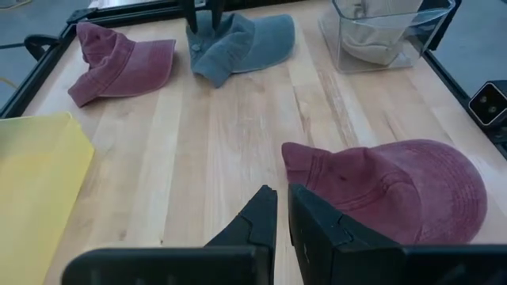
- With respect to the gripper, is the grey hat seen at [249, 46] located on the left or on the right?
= left
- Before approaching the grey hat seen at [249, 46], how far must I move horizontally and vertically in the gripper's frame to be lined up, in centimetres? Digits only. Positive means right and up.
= [-2.3, 6.5]
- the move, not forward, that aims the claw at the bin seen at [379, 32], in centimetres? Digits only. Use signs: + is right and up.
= [16.4, 8.3]
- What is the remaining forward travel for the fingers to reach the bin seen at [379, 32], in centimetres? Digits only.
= 29.8
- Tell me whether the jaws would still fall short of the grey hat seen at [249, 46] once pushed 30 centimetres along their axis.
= Yes
